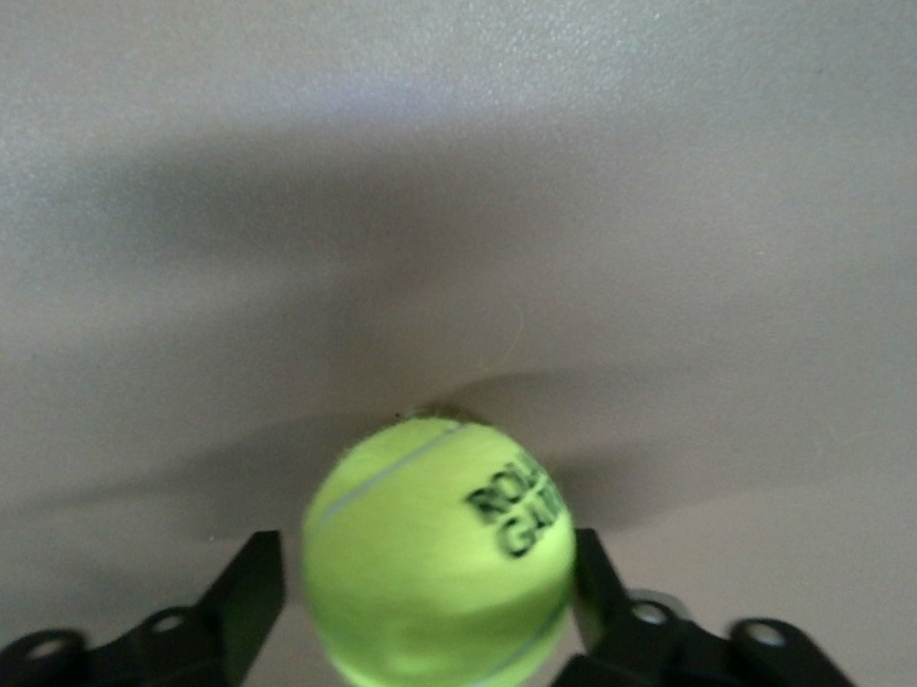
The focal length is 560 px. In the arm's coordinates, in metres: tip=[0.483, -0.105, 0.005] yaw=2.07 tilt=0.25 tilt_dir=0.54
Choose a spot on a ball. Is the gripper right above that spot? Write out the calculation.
Ball: pixel (437, 550)
Spot straight below the gripper: (427, 521)
Error right in the picture ≈ 0.006 m
Error up in the picture ≈ 0.033 m (measured in the arm's xy plane; from this camera angle, the point appears below the landing spot)
Picture right, in the arm's axes = (cos(yaw), sin(yaw)) = (cos(2.07), sin(2.07)) = (-0.479, 0.878)
Picture up, in the arm's axes = (-sin(yaw), cos(yaw)) = (-0.878, -0.479)
Move = error right × picture right + error up × picture up = 0.006 × (-0.479, 0.878) + 0.033 × (-0.878, -0.479) = (-0.032, -0.011) m
Target = tip + move = (0.483, -0.105) + (-0.032, -0.011) = (0.451, -0.116) m
Length of the move = √((-0.032)² + (-0.011)²) = 0.034 m
Lined up (within 0.02 m)? 0.034 ≥ 0.02, so no
